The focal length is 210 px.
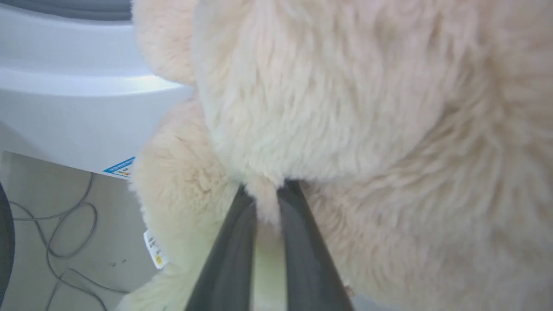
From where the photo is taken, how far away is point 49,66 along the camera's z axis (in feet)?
0.667

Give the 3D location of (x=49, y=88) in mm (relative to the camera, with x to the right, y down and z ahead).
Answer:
(-245, -68, 218)

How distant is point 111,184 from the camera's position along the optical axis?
0.534m

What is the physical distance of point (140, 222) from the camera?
489mm

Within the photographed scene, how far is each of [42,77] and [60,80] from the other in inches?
0.56

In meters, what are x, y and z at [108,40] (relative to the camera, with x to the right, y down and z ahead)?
(-0.175, -0.117, 0.215)

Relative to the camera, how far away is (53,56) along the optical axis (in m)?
0.203

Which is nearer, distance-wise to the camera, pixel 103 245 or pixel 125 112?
pixel 125 112

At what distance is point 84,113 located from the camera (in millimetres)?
265

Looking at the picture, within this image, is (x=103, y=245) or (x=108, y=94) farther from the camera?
(x=103, y=245)

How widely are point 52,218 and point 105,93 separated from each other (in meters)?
0.545

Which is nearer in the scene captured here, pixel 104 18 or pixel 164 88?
pixel 104 18

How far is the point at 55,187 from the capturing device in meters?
0.561

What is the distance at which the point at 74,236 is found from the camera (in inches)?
19.96

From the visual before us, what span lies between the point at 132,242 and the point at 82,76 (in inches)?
16.01

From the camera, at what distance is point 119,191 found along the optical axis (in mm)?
524

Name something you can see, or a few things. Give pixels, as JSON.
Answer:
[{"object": "plush toy", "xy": [345, 108]}]

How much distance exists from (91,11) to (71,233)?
58.3 cm
